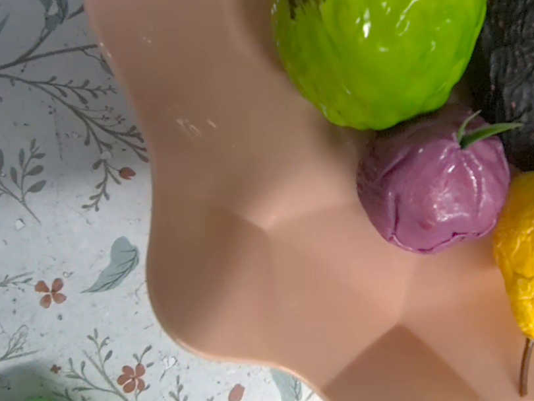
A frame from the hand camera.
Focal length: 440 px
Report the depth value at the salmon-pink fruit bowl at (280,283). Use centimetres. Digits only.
17.1
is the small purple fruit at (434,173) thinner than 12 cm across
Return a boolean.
True
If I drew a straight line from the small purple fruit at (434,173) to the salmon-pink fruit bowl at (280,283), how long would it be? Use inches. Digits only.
2.7
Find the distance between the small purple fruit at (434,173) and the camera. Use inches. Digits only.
6.1
